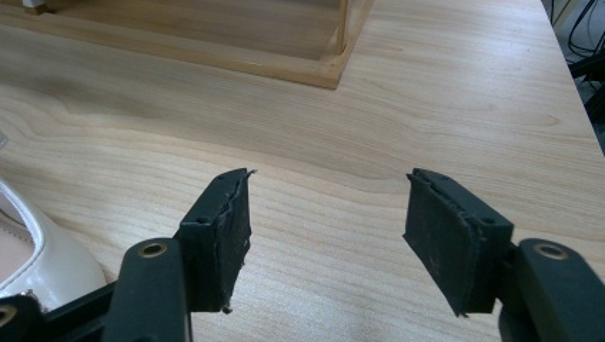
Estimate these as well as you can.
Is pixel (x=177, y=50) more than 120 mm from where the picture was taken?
yep

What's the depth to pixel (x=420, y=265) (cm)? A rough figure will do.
15

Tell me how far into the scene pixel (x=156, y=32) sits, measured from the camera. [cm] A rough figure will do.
28

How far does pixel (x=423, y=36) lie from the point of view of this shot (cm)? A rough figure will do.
29

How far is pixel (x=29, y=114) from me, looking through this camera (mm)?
212

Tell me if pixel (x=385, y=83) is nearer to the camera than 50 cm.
yep

